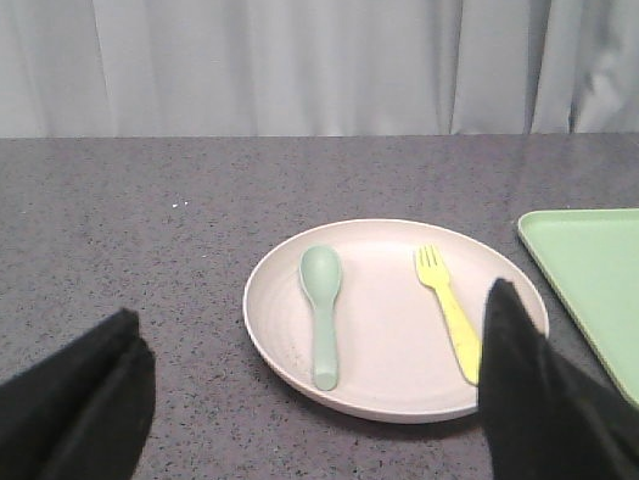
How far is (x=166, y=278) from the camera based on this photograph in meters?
0.521

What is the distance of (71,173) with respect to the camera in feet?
2.266

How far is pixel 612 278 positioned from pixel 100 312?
1.410 feet

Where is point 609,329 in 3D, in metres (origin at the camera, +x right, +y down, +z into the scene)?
(0.223, 0.069, 0.462)

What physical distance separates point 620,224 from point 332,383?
1.187 feet

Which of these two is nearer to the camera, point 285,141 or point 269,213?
point 269,213

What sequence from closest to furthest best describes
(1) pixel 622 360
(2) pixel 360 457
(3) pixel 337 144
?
1. (2) pixel 360 457
2. (1) pixel 622 360
3. (3) pixel 337 144

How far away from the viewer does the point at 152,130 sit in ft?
2.535

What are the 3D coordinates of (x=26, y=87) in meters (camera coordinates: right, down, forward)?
(-0.357, -0.187, 0.735)

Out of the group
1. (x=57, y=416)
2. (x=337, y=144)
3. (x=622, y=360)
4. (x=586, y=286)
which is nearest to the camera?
(x=57, y=416)

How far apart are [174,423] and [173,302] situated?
0.126m

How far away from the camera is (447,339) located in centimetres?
45.4

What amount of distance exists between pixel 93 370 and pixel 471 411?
329mm

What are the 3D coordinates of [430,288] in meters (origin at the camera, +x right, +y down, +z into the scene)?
(0.093, 0.040, 0.501)

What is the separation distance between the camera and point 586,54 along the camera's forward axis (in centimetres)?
75.9

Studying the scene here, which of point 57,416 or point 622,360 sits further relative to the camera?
point 622,360

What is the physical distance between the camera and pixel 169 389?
41.4 centimetres

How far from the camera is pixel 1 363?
43.5cm

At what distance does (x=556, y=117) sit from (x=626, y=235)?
0.271 m

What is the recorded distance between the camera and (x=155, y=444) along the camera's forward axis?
0.376 meters

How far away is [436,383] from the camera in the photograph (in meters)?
0.418

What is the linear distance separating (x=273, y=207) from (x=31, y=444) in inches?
21.87
